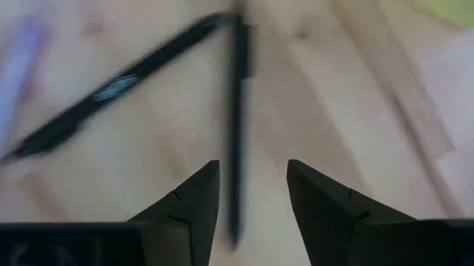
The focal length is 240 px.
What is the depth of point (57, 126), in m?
0.139
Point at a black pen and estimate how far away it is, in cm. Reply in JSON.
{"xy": [58, 130], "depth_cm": 13.9}
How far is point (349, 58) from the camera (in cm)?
14.2
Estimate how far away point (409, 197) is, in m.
0.151
